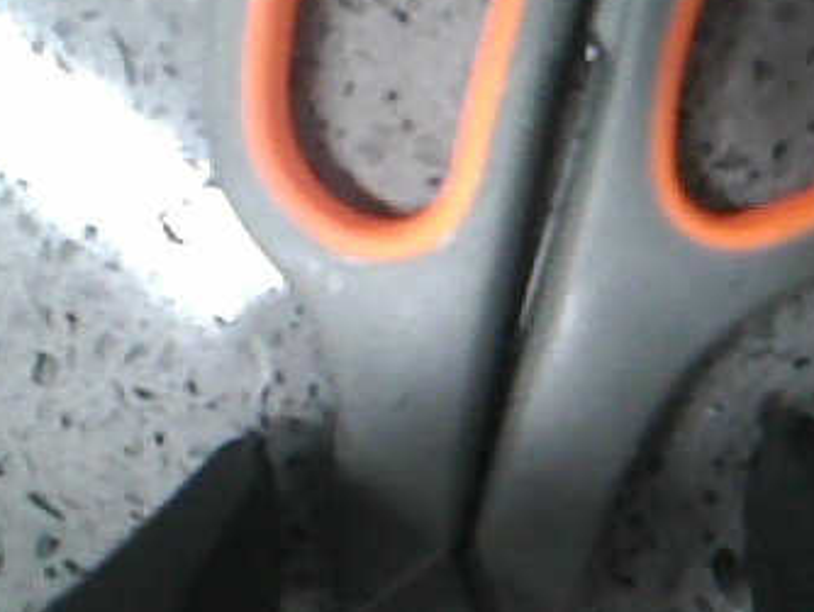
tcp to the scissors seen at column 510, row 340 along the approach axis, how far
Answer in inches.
0.3 in

